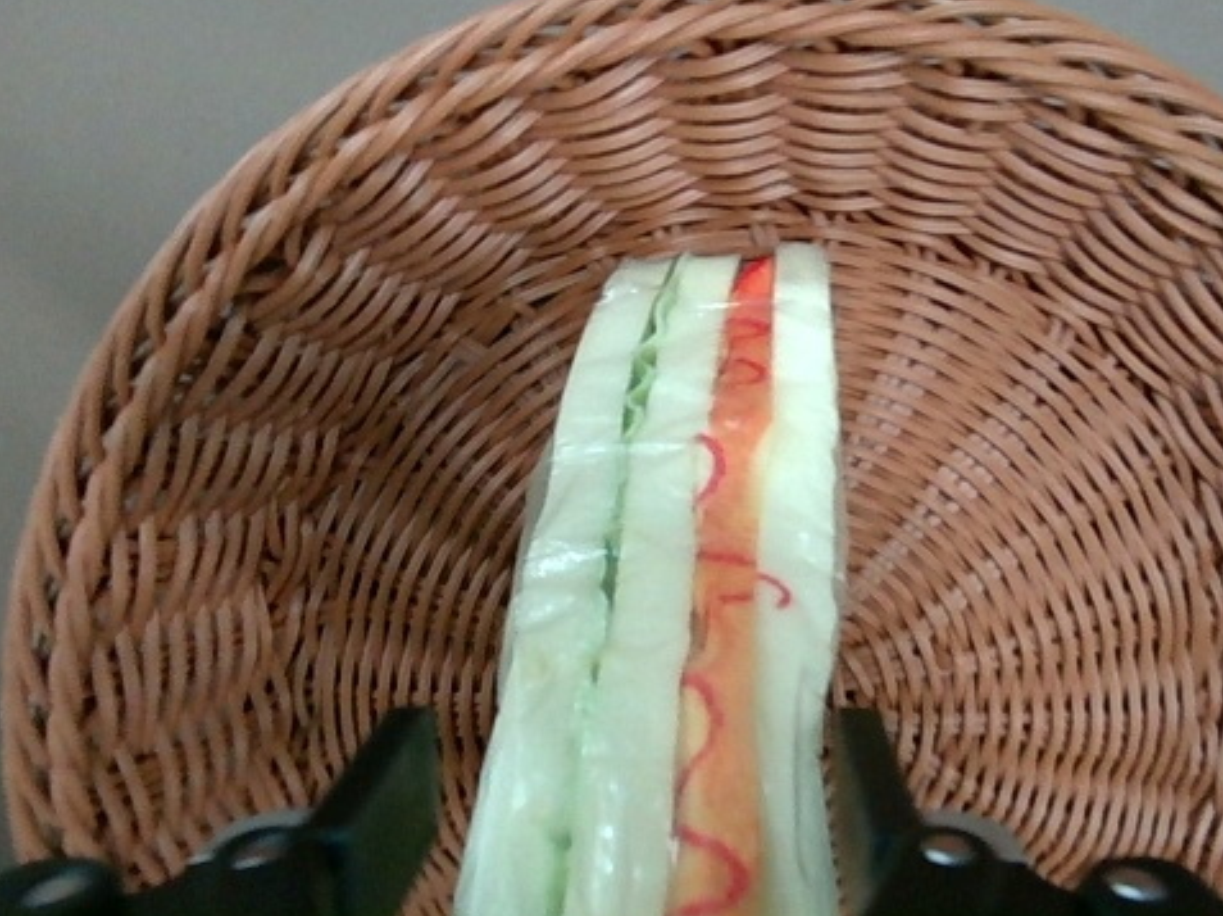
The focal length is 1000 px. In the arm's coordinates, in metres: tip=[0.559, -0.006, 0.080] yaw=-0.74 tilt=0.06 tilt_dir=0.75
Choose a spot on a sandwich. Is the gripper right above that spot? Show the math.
Sandwich: pixel (670, 676)
Going straight down, the gripper lands at: (640, 747)
Gap right in the picture ≈ 0.006 m
Gap up in the picture ≈ 0.020 m
Picture right, in the arm's axes = (cos(yaw), sin(yaw)) = (cos(-0.74), sin(-0.74)) = (0.738, -0.674)
Picture up, in the arm's axes = (-sin(yaw), cos(yaw)) = (0.674, 0.738)
Move = gap right · picture right + gap up · picture up = 0.006 · (0.738, -0.674) + 0.020 · (0.674, 0.738) = (0.018, 0.011) m
Goal = tip + move = (0.559, -0.006) + (0.018, 0.011) = (0.577, 0.005) m
Distance to move = √(0.018² + 0.011²) = 0.021 m
Lined up (within 0.02 m)? 0.021 ≥ 0.02, so no
